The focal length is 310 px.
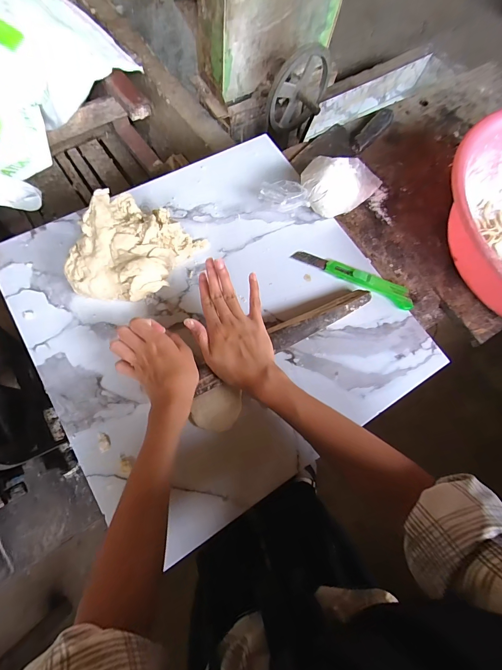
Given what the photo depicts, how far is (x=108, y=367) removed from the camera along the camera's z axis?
0.412 meters

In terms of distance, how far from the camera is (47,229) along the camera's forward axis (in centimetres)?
46.9

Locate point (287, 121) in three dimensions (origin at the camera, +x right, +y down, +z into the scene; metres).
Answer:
(0.101, -0.592, 0.858)

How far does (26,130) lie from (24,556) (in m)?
0.857

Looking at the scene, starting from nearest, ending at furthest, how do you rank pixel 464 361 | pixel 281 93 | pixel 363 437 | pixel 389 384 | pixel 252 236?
pixel 363 437
pixel 389 384
pixel 252 236
pixel 281 93
pixel 464 361

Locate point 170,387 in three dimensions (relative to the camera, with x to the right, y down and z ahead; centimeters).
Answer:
(-8.9, 5.8, 34.2)

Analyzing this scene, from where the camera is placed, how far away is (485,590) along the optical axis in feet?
0.701

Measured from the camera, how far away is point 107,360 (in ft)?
1.357

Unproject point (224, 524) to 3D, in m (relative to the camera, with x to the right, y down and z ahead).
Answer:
(-0.032, 0.225, 0.367)

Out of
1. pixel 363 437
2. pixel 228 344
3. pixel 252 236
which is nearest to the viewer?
pixel 363 437

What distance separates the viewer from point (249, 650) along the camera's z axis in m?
0.362

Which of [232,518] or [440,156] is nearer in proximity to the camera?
[232,518]

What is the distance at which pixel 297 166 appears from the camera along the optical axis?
56.8 centimetres

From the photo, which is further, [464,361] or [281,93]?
[464,361]

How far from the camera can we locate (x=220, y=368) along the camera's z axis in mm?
363

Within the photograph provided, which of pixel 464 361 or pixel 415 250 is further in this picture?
pixel 464 361

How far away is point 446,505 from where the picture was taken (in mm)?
266

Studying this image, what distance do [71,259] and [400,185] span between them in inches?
22.33

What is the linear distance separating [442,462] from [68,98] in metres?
1.934

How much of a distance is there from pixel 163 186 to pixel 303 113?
64.9cm

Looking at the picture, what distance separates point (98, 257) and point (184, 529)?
0.352 meters

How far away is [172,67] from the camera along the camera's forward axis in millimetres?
1385

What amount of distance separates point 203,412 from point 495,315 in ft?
1.561
